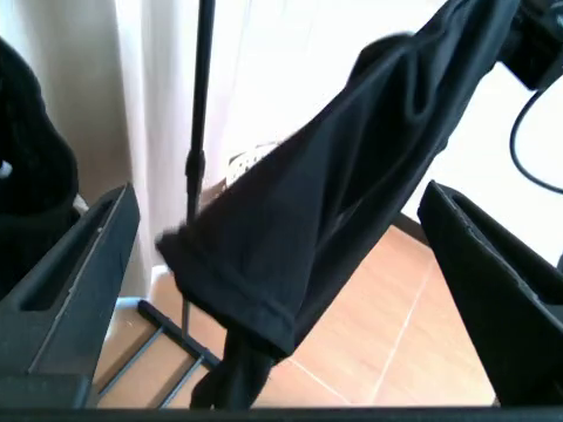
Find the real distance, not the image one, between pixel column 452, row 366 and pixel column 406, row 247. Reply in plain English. The distance from pixel column 452, row 366 to pixel column 406, row 247 is 52.4 cm.
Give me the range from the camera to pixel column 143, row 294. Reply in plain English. The range from the camera to pixel column 143, row 294 is 126.1 cm.
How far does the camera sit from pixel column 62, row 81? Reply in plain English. The depth of pixel column 62, row 81 is 57.5 cm.
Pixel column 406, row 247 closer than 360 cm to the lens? Yes.
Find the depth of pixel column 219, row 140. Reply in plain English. In this image, the depth of pixel column 219, row 140 is roughly 98.6 cm.
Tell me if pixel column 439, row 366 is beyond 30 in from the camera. Yes.
